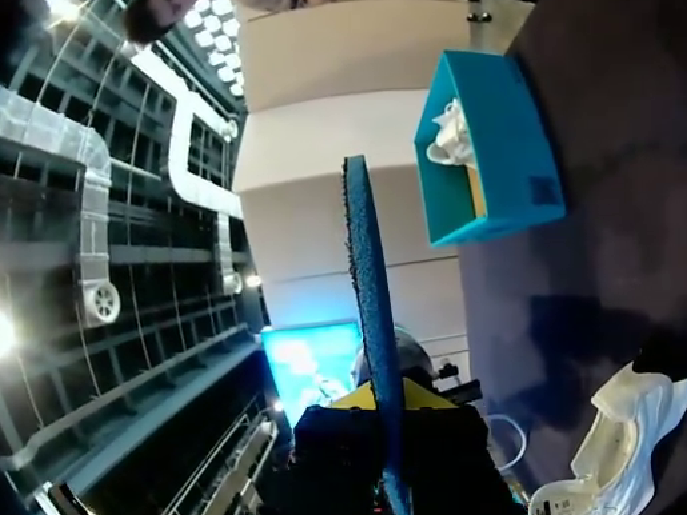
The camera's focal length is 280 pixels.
pixel x=616, y=183 observed depth:
20.0 cm.
farther from camera (pixel x=579, y=439 vs pixel x=403, y=315):
Pixel x=403, y=315.
pixel x=403, y=315 / pixel x=579, y=439 distance:
176.7 cm.
true distance pixel x=268, y=251 to pixel x=170, y=231:
398.6 cm.
pixel x=268, y=251 farther than pixel x=626, y=220 by:
173.3 cm.
closer to camera (pixel x=527, y=344 vs pixel x=170, y=231):
Pixel x=527, y=344.
